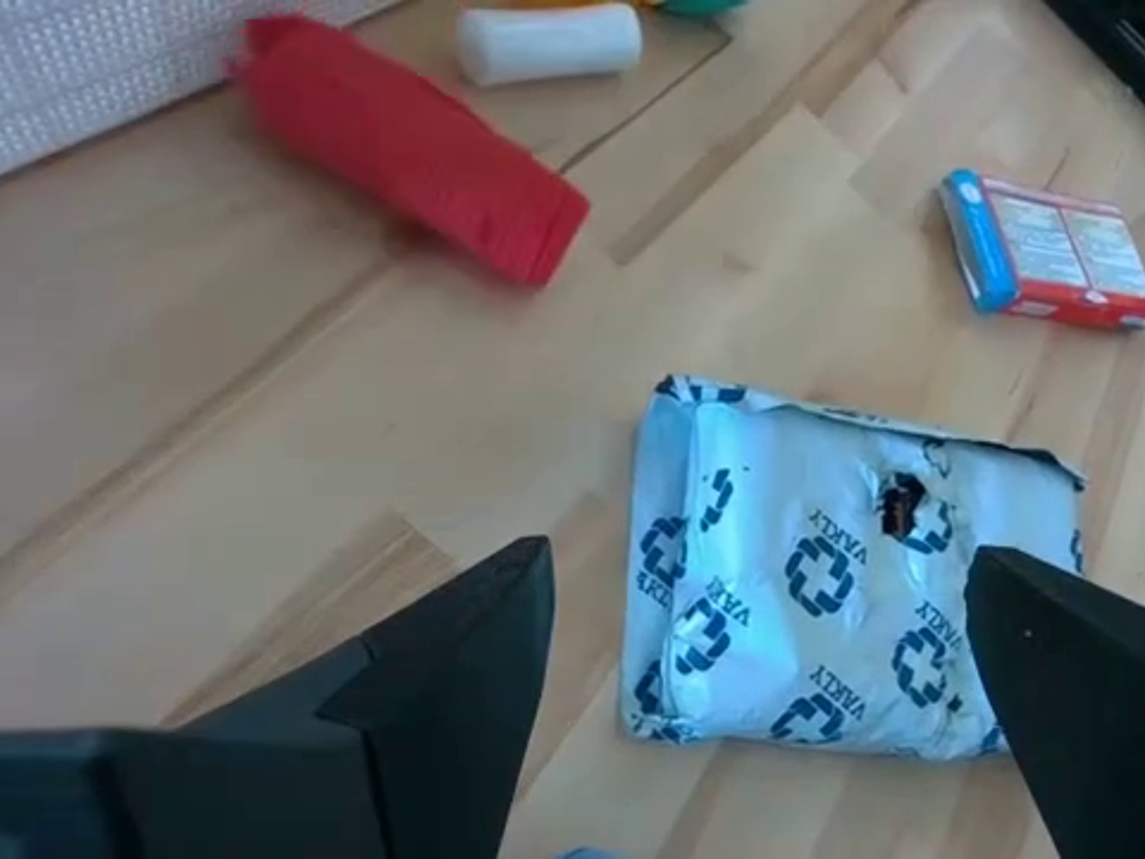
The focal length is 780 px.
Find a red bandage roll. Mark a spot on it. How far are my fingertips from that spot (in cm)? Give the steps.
Where the fingertips would meet: pixel (762, 573), depth ≈ 11.0 cm
Red bandage roll: pixel (359, 115), depth ≈ 26.0 cm
Forward = object depth − fingertip depth = 26.0 − 11.0 = 15.0 cm
Right of the fingertips ≈ -12.3 cm
Down from the fingertips ≈ -12.8 cm
Total distance = √(forward² + right² + down²) = √(15.0² + (-12.3)² + (-12.8)²) = 23.2 cm
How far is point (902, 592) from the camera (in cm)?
26.9
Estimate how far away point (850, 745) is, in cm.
26.0
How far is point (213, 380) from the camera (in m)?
0.242
